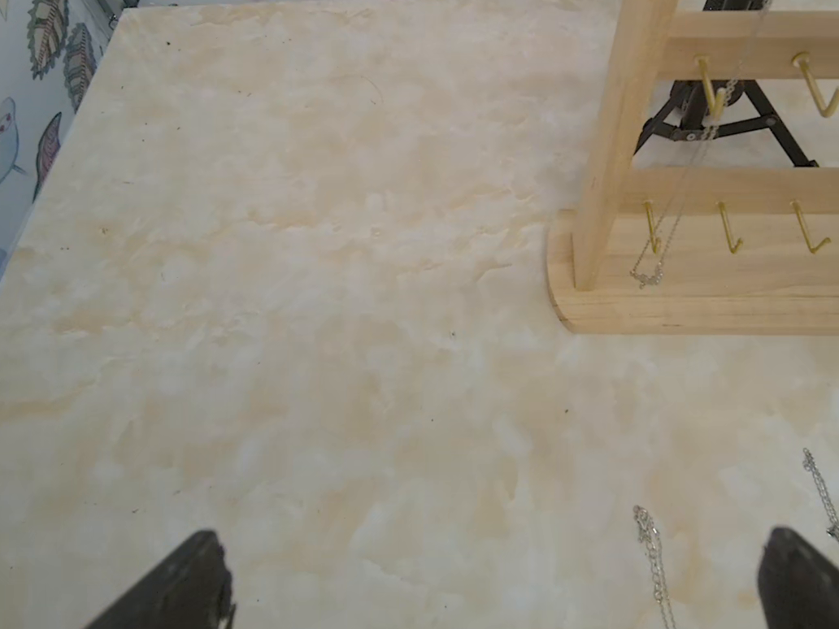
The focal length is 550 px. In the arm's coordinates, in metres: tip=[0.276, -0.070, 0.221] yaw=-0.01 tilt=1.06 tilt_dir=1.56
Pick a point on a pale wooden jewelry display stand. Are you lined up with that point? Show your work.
Pale wooden jewelry display stand: at (771, 288)
Spot straight below the gripper: (496, 613)
Gap right in the picture ≈ 0.175 m
Gap up in the picture ≈ 0.165 m
Picture right, in the arm's axes = (cos(yaw), sin(yaw)) = (cos(-0.01), sin(-0.01)) = (1.000, -0.010)
Picture up, in the arm's axes = (-sin(yaw), cos(yaw)) = (0.010, 1.000)
Move = gap right * picture right + gap up * picture up = 0.175 * (1.000, -0.010) + 0.165 * (0.010, 1.000) = (0.177, 0.163) m
Target = tip + move = (0.276, -0.070) + (0.177, 0.163) = (0.453, 0.093) m
Distance to move = sqrt(0.177^2 + 0.163^2) = 0.241 m
Lined up (within 0.02 m)? 0.241 >= 0.02, so no
